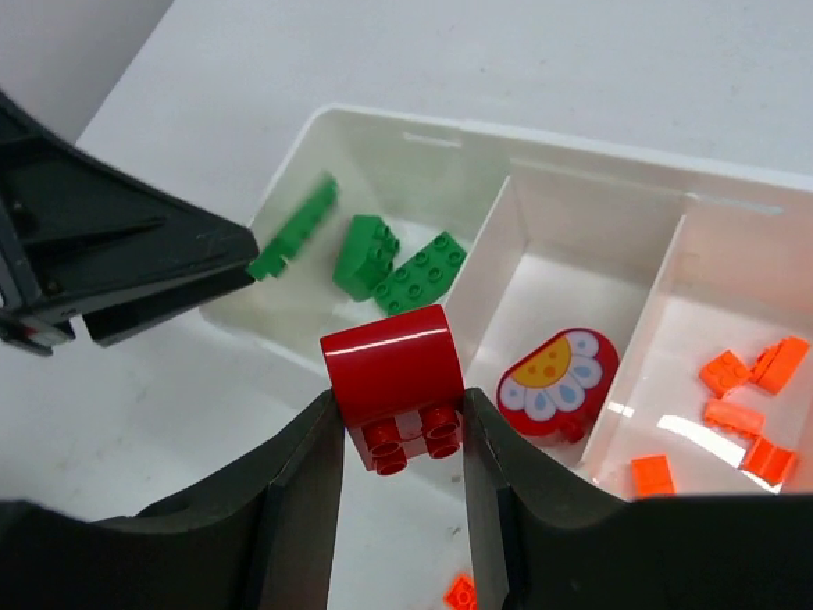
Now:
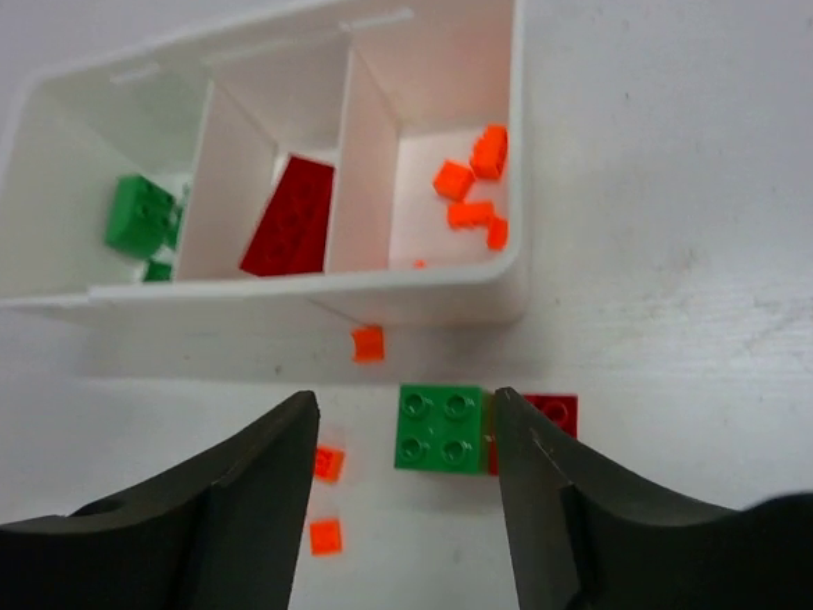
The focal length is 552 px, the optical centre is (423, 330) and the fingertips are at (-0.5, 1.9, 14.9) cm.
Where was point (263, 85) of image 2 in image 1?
[556, 197]
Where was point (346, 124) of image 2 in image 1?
[661, 275]
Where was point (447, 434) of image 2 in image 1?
out of view
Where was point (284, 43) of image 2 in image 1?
[610, 179]
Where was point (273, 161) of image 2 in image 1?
[521, 256]
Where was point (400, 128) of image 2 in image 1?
[676, 284]
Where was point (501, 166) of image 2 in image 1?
[784, 382]
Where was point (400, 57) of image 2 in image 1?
[730, 236]
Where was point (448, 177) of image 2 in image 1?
[722, 367]
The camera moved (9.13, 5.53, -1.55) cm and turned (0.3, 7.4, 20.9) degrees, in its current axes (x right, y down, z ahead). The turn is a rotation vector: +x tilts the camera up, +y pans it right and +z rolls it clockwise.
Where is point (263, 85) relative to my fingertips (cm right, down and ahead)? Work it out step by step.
In image 1: (556, 197)
Lens distortion: small
With the camera's turn undone = (556, 197) rotated by (-0.3, -7.4, -20.9) degrees = (430, 177)
Shift in x = 430 - 263 = 167 px
Pixels from centre = 430 - 423 = 7 px
Depth = (focal length · move right - pixels from centre · move ahead) / shift = (552 · 9.13 - 7 · (-1.55)) / 167 = (5039.76 - (-10.85)) / 167 = 5050.61 / 167 = 30.2 cm
Right of the camera ≈ -8.9 cm
Down from the camera ≈ -13.6 cm
Offset = (right, down, depth) - fingertips = (-8.9, -13.6, 30.2) - (-0.5, 1.9, 14.9) = (-8.4, -15.5, 15.3) cm
If I closed now, would that point be between the fingertips? no
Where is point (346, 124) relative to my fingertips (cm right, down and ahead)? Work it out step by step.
In image 1: (661, 275)
Lens distortion: small
With the camera's turn undone = (661, 275) rotated by (-0.3, -7.4, -20.9) degrees = (549, 215)
Shift in x = 549 - 346 = 203 px
Pixels from centre = 549 - 423 = 126 px
Depth = (focal length · move right - pixels from centre · move ahead) / shift = (552 · 9.13 - 126 · (-1.55)) / 203 = (5039.76 - (-195.3)) / 203 = 5235.06 / 203 = 25.8 cm
Right of the camera = (x - centre x) · depth / focal length = (346 - 423) · 25.8 / 552 = -3.6 cm
Down from the camera = (y - centre y) · depth / focal length = (124 - 330) · 25.8 / 552 = -9.6 cm
Offset = (right, down, depth) - fingertips = (-3.6, -9.6, 25.8) - (-0.5, 1.9, 14.9) = (-3.1, -11.5, 10.9) cm
If I closed now, would that point be between the fingertips? no
